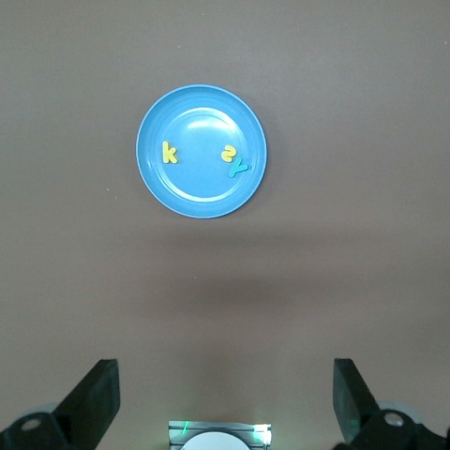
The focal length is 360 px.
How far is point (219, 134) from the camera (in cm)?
55.8
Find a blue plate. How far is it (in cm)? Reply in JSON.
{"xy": [201, 191], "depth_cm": 57.8}
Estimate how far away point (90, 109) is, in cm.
55.9
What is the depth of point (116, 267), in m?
0.616
